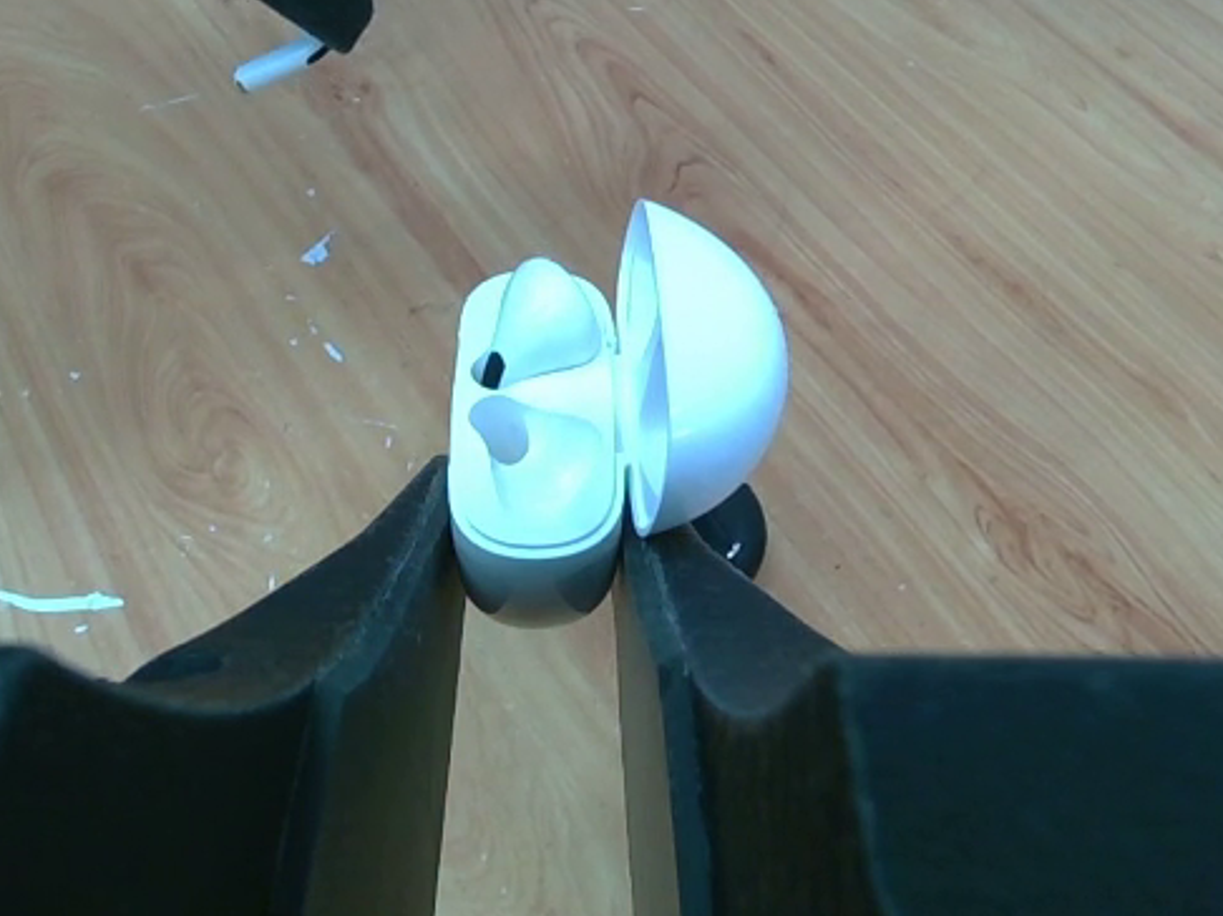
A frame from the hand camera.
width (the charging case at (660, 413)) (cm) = 4
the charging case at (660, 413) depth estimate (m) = 0.11
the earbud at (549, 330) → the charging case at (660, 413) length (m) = 0.02
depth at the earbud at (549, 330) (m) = 0.12
